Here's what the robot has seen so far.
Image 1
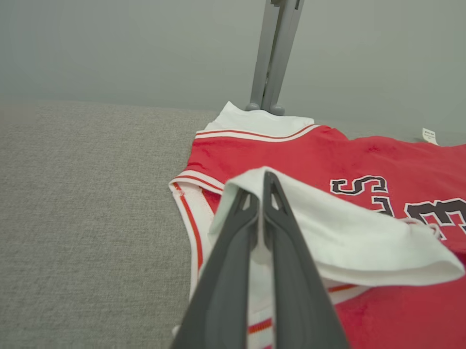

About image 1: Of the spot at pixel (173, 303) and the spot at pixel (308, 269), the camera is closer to the spot at pixel (308, 269).
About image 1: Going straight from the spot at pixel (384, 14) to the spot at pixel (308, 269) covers 66.6 cm.
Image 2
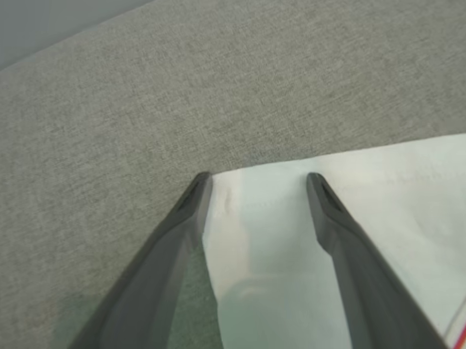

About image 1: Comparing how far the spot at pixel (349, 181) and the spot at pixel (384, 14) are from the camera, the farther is the spot at pixel (384, 14).
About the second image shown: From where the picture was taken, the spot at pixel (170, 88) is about 11.6 cm away.
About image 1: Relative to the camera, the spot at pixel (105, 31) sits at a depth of 47.5 cm.
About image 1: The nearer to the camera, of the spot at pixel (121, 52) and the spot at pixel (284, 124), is the spot at pixel (284, 124).
